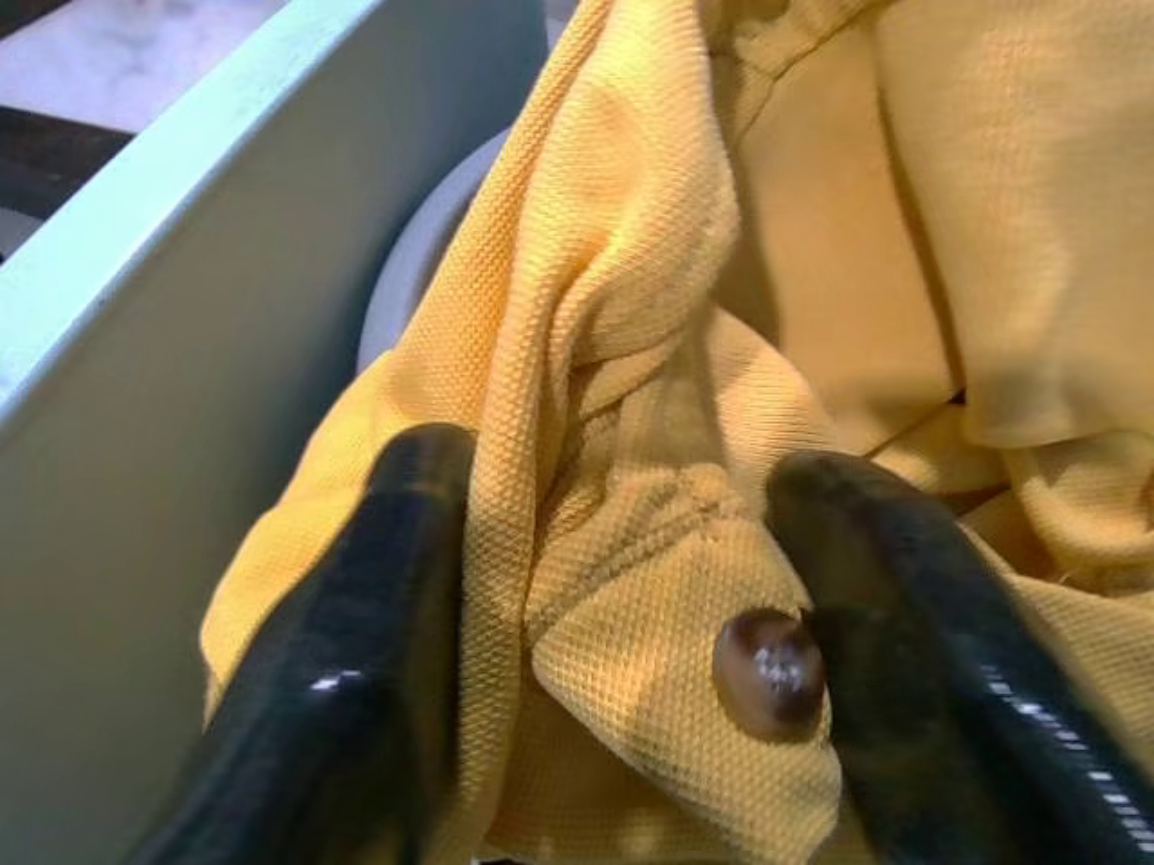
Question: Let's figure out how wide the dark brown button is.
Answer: 1 cm

